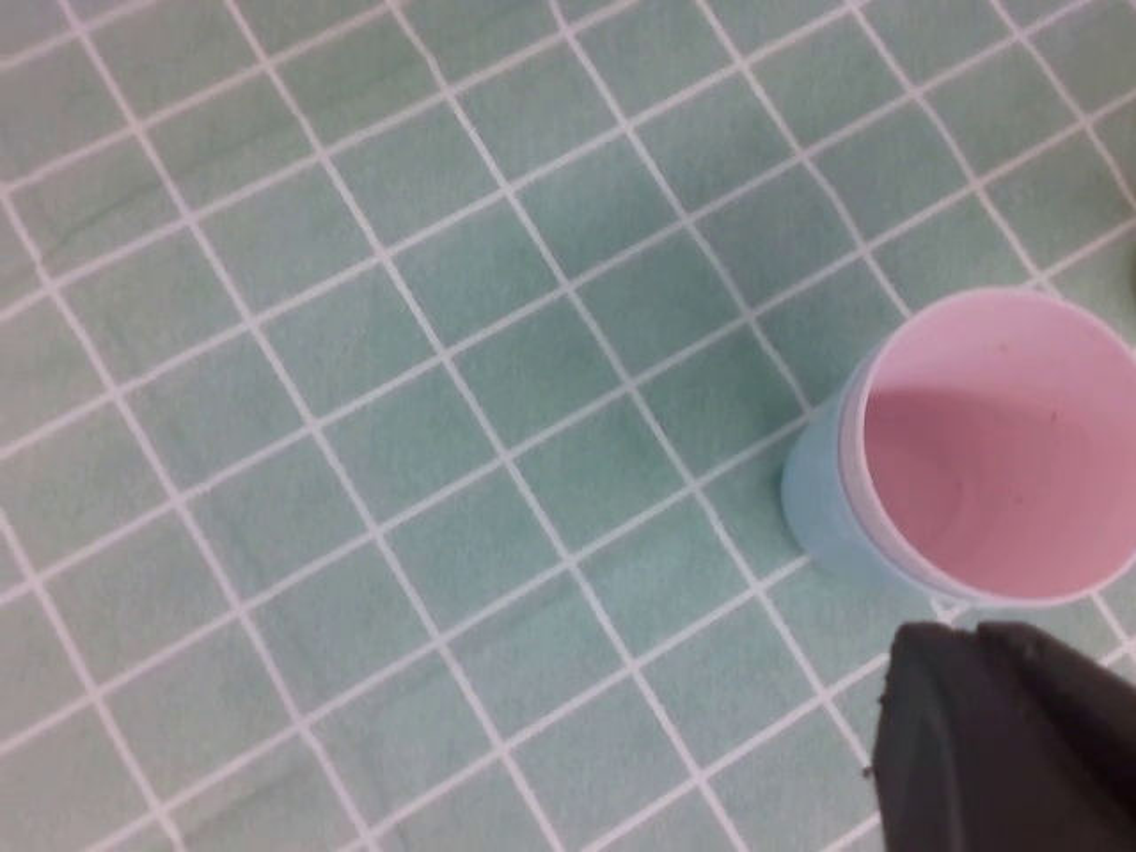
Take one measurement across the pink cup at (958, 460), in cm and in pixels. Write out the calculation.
Physical size ~ 7.0 cm
Endpoints: (958, 293), (958, 600)
Size in the image = 600 - 293 = 307 px
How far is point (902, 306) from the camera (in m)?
0.338
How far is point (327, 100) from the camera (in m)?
0.343
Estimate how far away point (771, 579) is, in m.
0.321
